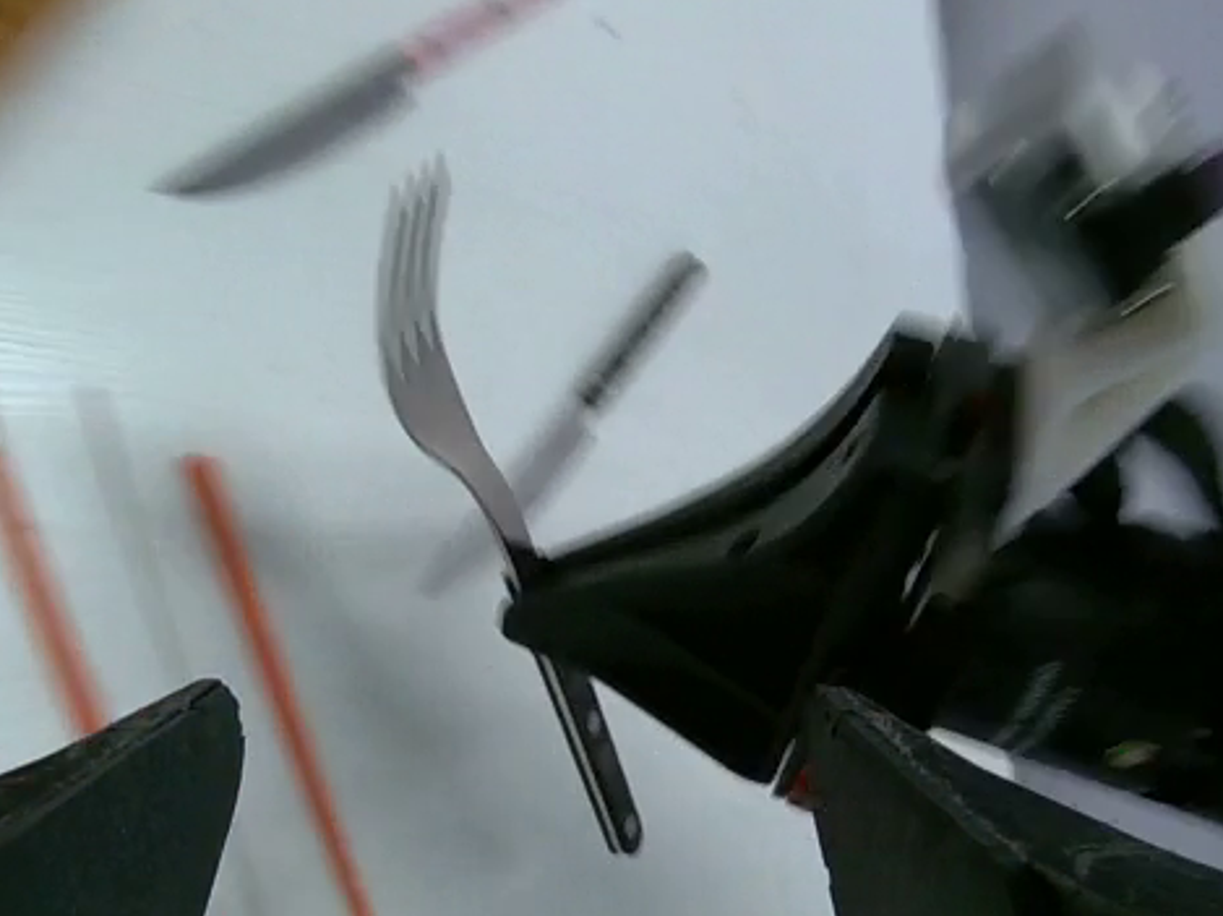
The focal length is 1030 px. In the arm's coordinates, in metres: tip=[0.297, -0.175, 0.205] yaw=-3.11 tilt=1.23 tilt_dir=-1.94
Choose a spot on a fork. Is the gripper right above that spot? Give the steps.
Fork: at (423, 418)
Spot straight below the gripper: (26, 727)
Error right in the image ≈ 0.039 m
Error up in the image ≈ 0.071 m
Image right, in the arm's axes = (cos(yaw), sin(yaw)) = (cos(-3.11), sin(-3.11)) = (-1.000, -0.032)
Image up, in the arm's axes = (-sin(yaw), cos(yaw)) = (0.032, -1.000)
Move = error right × image right + error up × image up = 0.039 × (-1.000, -0.032) + 0.071 × (0.032, -1.000) = (-0.037, -0.072) m
Goal = tip + move = (0.297, -0.175) + (-0.037, -0.072) = (0.260, -0.247) m
Length of the move = √((-0.037)² + (-0.072)²) = 0.081 m
Lined up (within 0.02 m)? 0.081 ≥ 0.02, so no
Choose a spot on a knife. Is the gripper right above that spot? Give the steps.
Knife: at (371, 92)
Spot straight below the gripper: (26, 727)
Error right in the image ≈ 0.095 m
Error up in the image ≈ 0.234 m
Image right, in the arm's axes = (cos(yaw), sin(yaw)) = (cos(-3.11), sin(-3.11)) = (-1.000, -0.032)
Image up, in the arm's axes = (-sin(yaw), cos(yaw)) = (0.032, -1.000)
Move = error right × image right + error up × image up = 0.095 × (-1.000, -0.032) + 0.234 × (0.032, -1.000) = (-0.088, -0.237) m
Goal = tip + move = (0.297, -0.175) + (-0.088, -0.237) = (0.209, -0.412) m
Length of the move = √((-0.088)² + (-0.237)²) = 0.253 m
Lined up (within 0.02 m)? 0.253 ≥ 0.02, so no
